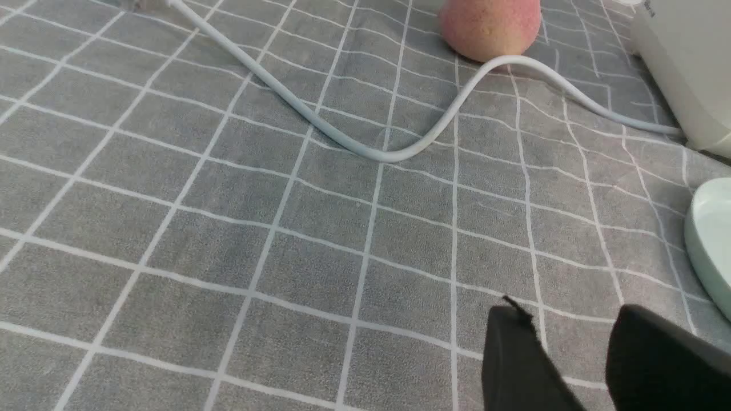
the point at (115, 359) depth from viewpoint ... 17.6 cm
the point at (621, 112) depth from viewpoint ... 45.5 cm
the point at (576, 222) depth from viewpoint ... 33.1 cm
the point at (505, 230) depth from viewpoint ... 29.9 cm
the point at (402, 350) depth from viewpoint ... 21.8 cm
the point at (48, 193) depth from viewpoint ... 21.1 cm
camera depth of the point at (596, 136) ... 41.7 cm
